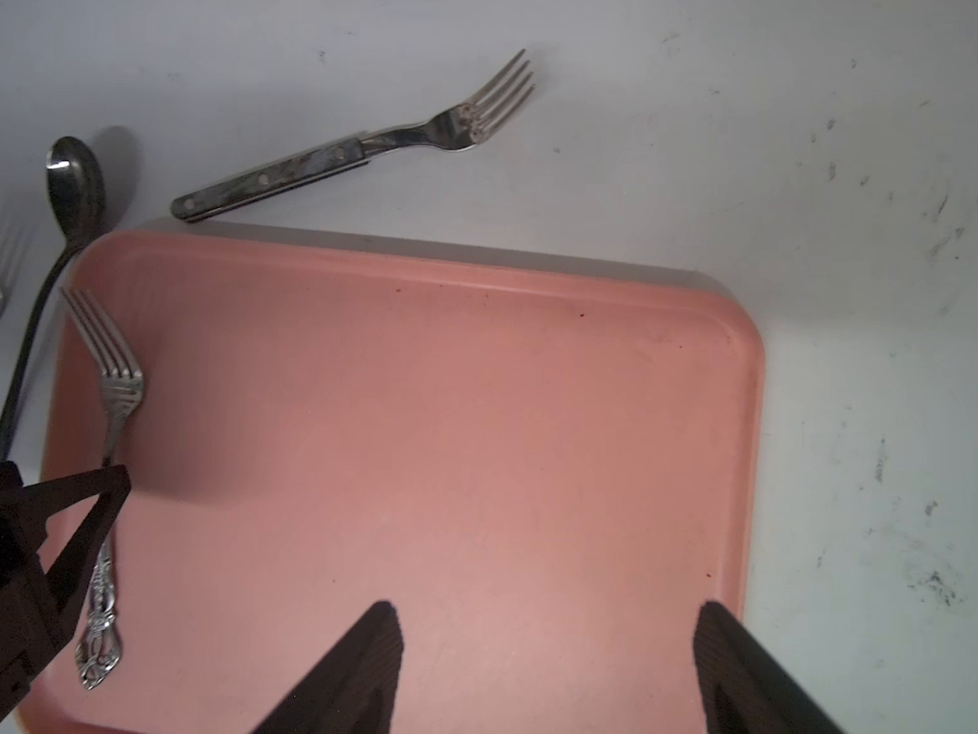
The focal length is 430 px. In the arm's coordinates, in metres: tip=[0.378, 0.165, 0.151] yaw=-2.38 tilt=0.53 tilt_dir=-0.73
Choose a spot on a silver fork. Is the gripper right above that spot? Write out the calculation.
Silver fork: at (457, 129)
Spot straight below the gripper: (558, 497)
Error right in the picture ≈ -0.058 m
Error up in the picture ≈ 0.192 m
Picture right, in the arm's axes = (cos(yaw), sin(yaw)) = (cos(-2.38), sin(-2.38)) = (-0.724, -0.690)
Picture up, in the arm's axes = (-sin(yaw), cos(yaw)) = (0.690, -0.724)
Move = error right · picture right + error up · picture up = -0.058 · (-0.724, -0.690) + 0.192 · (0.690, -0.724) = (0.174, -0.099) m
New position = tip + move = (0.378, 0.165) + (0.174, -0.099) = (0.552, 0.066) m
Distance to move = √(0.174² + (-0.099)²) = 0.200 m
Lined up (within 0.02 m)? 0.200 ≥ 0.02, so no
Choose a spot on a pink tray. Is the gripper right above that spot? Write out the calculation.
Pink tray: at (469, 443)
Spot straight below the gripper: (558, 497)
Error right in the picture ≈ -0.048 m
Error up in the picture ≈ 0.026 m
Picture right, in the arm's axes = (cos(yaw), sin(yaw)) = (cos(-2.38), sin(-2.38)) = (-0.724, -0.690)
Picture up, in the arm's axes = (-sin(yaw), cos(yaw)) = (0.690, -0.724)
Move = error right · picture right + error up · picture up = -0.048 · (-0.724, -0.690) + 0.026 · (0.690, -0.724) = (0.053, 0.014) m
New position = tip + move = (0.378, 0.165) + (0.053, 0.014) = (0.431, 0.179) m
Distance to move = √(0.053² + 0.014²) = 0.055 m
Lined up (within 0.02 m)? 0.055 ≥ 0.02, so no
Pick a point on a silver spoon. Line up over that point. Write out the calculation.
Silver spoon: at (73, 169)
Spot straight below the gripper: (558, 497)
Error right in the picture ≈ -0.269 m
Error up in the picture ≈ 0.167 m
Picture right, in the arm's axes = (cos(yaw), sin(yaw)) = (cos(-2.38), sin(-2.38)) = (-0.724, -0.690)
Picture up, in the arm's axes = (-sin(yaw), cos(yaw)) = (0.690, -0.724)
Move = error right · picture right + error up · picture up = -0.269 · (-0.724, -0.690) + 0.167 · (0.690, -0.724) = (0.310, 0.065) m
New position = tip + move = (0.378, 0.165) + (0.310, 0.065) = (0.688, 0.230) m
Distance to move = √(0.310² + 0.065²) = 0.317 m
Lined up already (within 0.02 m)? 0.317 ≥ 0.02, so no
